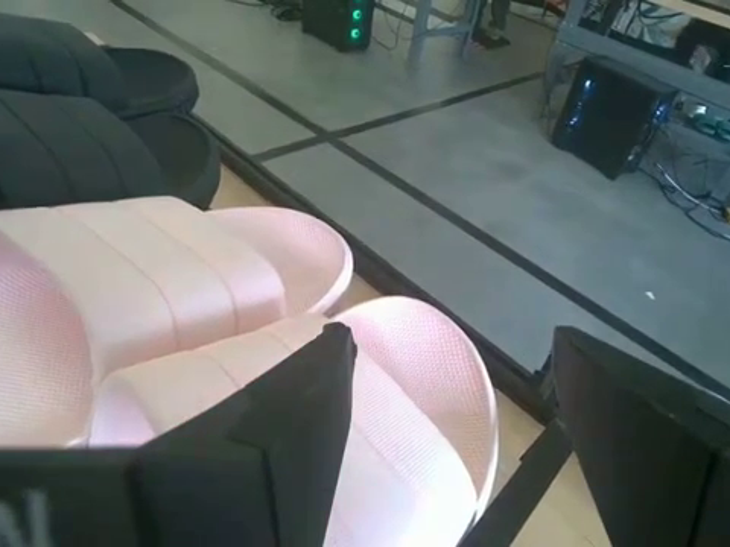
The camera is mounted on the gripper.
Between point (303,259) and point (493,52), the one that comes first in depth is point (303,259).
For point (516,280) versus point (28,175), closer to the camera is point (28,175).
The image puts point (619,75) at a depth of 2.371 m.
From the lens, point (712,471) is about 0.057 m away.
By my estimate, point (187,105) is 0.345 m from the camera.
The real-world distance between point (187,105) and point (712,471) is approximately 0.357 m.
